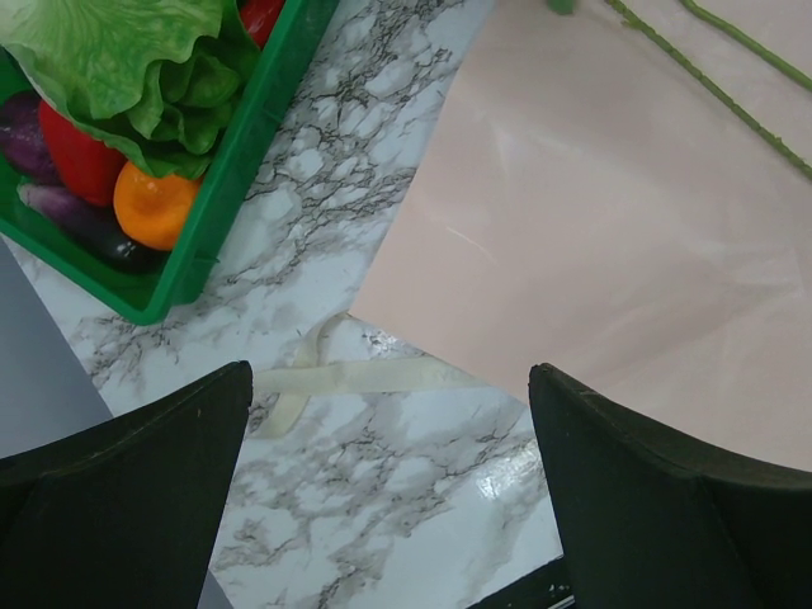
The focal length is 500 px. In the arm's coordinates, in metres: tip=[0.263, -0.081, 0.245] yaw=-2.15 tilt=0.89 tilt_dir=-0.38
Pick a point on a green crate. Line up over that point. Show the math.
Green crate: at (142, 298)
Where the gripper would land: (476, 333)
Offset right in the picture: about -0.262 m
Offset up in the picture: about 0.029 m
Picture right, in the arm's axes = (cos(yaw), sin(yaw)) = (cos(-2.15), sin(-2.15)) = (-0.547, -0.837)
Picture up, in the arm's axes = (-sin(yaw), cos(yaw)) = (0.837, -0.547)
Move = offset right * picture right + offset up * picture up = -0.262 * (-0.547, -0.837) + 0.029 * (0.837, -0.547) = (0.168, 0.203) m
New position = tip + move = (0.263, -0.081) + (0.168, 0.203) = (0.431, 0.122) m
Length of the move = sqrt(0.168^2 + 0.203^2) = 0.264 m
Already lined up (within 0.02 m)? 0.264 >= 0.02, so no
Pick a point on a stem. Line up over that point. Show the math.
Stem: at (687, 64)
Where the gripper would land: (476, 333)
Offset right in the picture: about 0.143 m
Offset up in the picture: about 0.181 m
Picture right, in the arm's axes = (cos(yaw), sin(yaw)) = (cos(-2.15), sin(-2.15)) = (-0.547, -0.837)
Picture up, in the arm's axes = (-sin(yaw), cos(yaw)) = (0.837, -0.547)
Move = offset right * picture right + offset up * picture up = 0.143 * (-0.547, -0.837) + 0.181 * (0.837, -0.547) = (0.073, -0.219) m
New position = tip + move = (0.263, -0.081) + (0.073, -0.219) = (0.336, -0.300) m
Length of the move = sqrt(0.073^2 + (-0.219)^2) = 0.231 m
Already lined up (within 0.02 m)? 0.231 >= 0.02, so no
